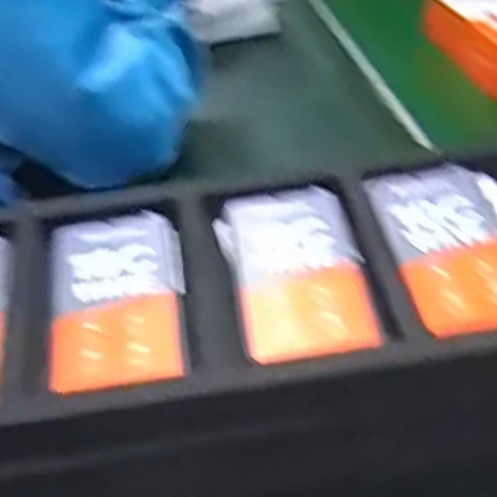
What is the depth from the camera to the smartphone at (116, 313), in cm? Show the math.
Edge pixels: (117, 216), (117, 387)
Physical span across the line of sight ≈ 11.1 cm
Span in pixels = 387 − 216 = 171 px
Focal length ≈ 880 px
Distance = focal length × physical span / span in pixels = 880 × 11.1 / 171 = 57.1 cm
